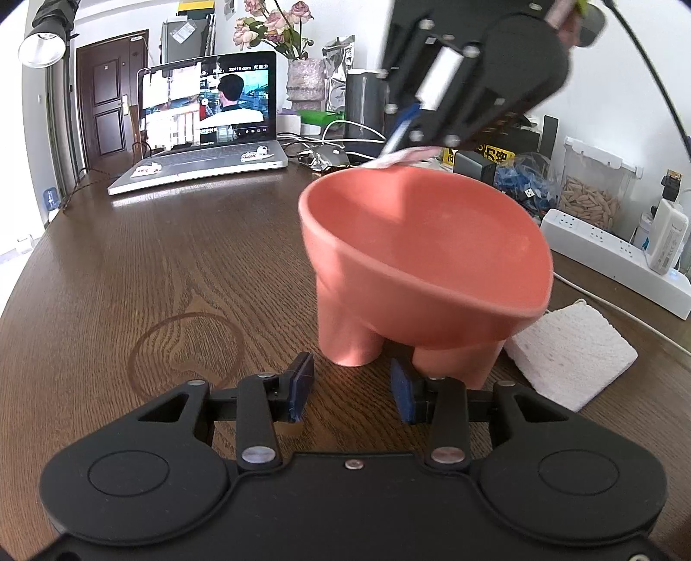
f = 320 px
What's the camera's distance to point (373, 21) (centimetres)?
64.0 centimetres
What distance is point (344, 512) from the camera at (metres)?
0.046 metres
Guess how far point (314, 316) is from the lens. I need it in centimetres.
20.3 centimetres
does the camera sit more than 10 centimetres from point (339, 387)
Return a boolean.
True
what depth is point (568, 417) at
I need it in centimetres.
6.6 centimetres
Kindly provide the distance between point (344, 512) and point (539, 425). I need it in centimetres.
5.1 centimetres
